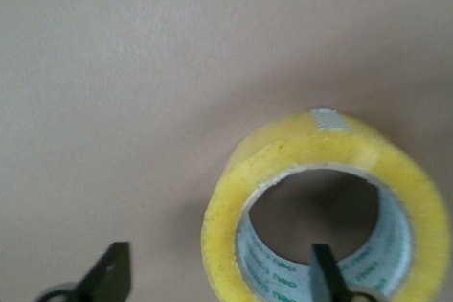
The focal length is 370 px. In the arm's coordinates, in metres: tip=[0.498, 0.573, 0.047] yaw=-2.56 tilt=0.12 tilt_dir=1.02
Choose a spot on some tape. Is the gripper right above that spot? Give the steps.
Tape: pixel (328, 223)
Spot straight below the gripper: (224, 257)
Gap right in the picture ≈ 0.051 m
Gap up in the picture ≈ -0.007 m (measured in the arm's xy plane; from this camera angle, the point appears above the landing spot)
Picture right, in the arm's axes = (cos(yaw), sin(yaw)) = (cos(-2.56), sin(-2.56)) = (-0.836, -0.549)
Picture up, in the arm's axes = (-sin(yaw), cos(yaw)) = (0.549, -0.836)
Move = gap right × picture right + gap up × picture up = 0.051 × (-0.836, -0.549) + (-0.007) × (0.549, -0.836) = (-0.046, -0.022) m
Goal = tip + move = (0.498, 0.573) + (-0.046, -0.022) = (0.452, 0.551) m
Length of the move = √((-0.046)² + (-0.022)²) = 0.051 m
Lined up (within 0.02 m)? 0.051 ≥ 0.02, so no
